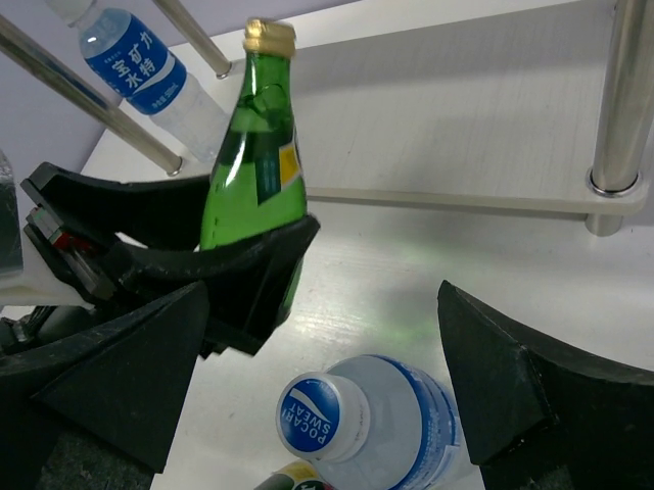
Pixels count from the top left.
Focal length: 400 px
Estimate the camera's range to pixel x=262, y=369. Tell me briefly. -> The z-distance from the camera to pixel x=262, y=369 is 40.2 cm.
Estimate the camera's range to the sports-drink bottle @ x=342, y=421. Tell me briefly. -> The z-distance from the camera to the sports-drink bottle @ x=342, y=421 is 13.8 cm.
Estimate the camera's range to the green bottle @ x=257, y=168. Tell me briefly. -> The z-distance from the camera to the green bottle @ x=257, y=168 is 22.4 cm.
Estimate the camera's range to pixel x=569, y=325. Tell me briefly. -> The z-distance from the camera to pixel x=569, y=325 is 29.8 cm.
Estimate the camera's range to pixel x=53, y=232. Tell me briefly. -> The z-distance from the camera to pixel x=53, y=232 is 17.5 cm.
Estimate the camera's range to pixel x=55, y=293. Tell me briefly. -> The z-distance from the camera to pixel x=55, y=293 is 15.3 cm.
